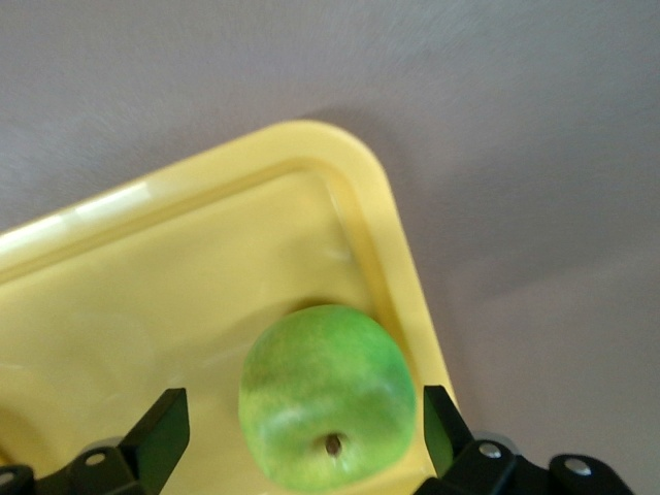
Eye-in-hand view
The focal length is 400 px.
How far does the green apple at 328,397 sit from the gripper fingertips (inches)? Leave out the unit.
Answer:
0.4
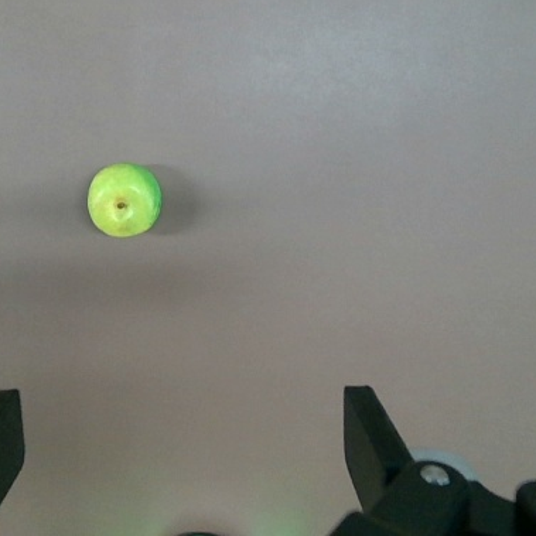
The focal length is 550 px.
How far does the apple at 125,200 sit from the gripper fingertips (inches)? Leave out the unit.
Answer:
17.0
